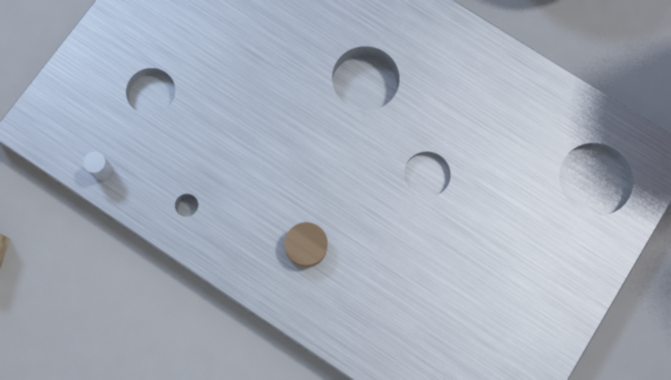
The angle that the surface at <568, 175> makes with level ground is 0 degrees.
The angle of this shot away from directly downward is 13 degrees.
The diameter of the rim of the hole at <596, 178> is 1 in.
